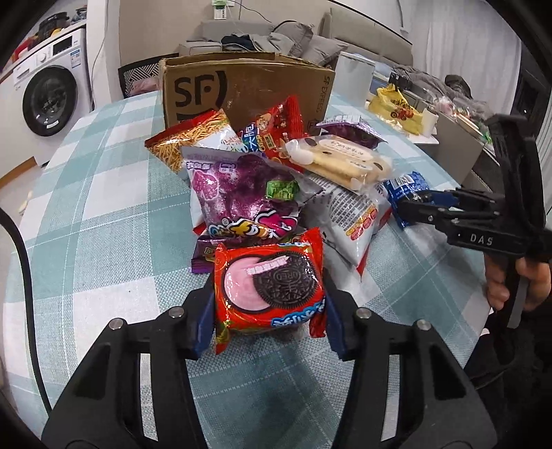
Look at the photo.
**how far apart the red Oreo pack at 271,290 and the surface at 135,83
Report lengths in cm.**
259.5

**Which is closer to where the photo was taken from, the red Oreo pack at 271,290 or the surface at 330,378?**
red Oreo pack at 271,290

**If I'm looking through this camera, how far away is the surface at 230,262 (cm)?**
9.9

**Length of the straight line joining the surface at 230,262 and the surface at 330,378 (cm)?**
11.5

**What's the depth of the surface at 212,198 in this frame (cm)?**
14.5

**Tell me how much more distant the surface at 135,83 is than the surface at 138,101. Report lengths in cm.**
118.1

